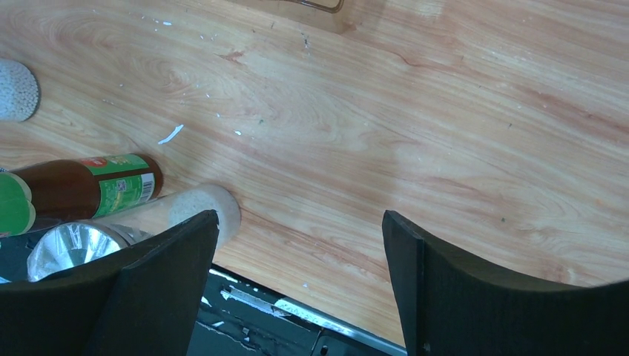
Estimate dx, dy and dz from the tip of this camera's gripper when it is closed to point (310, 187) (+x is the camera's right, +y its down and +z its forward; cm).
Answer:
(0.5, -0.9, 15.4)

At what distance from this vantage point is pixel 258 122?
0.303 m

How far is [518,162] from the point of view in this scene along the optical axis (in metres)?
0.270

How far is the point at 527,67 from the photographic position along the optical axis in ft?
0.849

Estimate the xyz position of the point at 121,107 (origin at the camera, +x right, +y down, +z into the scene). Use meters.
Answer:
(-0.196, -0.070, 0.325)

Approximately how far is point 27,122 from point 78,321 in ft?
1.313

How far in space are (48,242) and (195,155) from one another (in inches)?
6.20

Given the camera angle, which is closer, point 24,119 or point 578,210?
point 578,210

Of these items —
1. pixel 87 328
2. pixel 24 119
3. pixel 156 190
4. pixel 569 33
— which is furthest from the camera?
pixel 24 119

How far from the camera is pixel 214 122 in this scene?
0.311 m

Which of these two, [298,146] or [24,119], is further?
[24,119]

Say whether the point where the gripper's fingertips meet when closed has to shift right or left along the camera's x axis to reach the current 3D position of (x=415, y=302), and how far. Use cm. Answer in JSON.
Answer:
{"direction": "right", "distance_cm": 4.0}

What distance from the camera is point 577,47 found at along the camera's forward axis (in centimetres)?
25.1

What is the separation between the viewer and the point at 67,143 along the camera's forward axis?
0.342 metres

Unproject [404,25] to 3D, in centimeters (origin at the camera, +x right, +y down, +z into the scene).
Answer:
(7.9, -12.8, 27.0)

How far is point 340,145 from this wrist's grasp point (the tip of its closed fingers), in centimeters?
15.5

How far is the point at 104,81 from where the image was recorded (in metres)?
0.325

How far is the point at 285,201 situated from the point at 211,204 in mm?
69

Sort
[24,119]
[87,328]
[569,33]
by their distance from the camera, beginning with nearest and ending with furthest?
[87,328] < [569,33] < [24,119]

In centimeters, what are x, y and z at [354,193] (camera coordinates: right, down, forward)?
(4.0, 1.6, 29.7)

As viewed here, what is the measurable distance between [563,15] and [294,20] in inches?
8.55

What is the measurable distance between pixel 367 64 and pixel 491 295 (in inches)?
9.86

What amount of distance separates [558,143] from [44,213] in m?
0.390

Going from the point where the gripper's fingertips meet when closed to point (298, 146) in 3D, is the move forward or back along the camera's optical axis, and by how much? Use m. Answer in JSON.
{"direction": "forward", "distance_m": 0.151}

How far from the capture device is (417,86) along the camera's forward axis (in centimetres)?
27.5

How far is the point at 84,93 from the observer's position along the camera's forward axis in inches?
13.01

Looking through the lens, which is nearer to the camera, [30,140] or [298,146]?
[298,146]
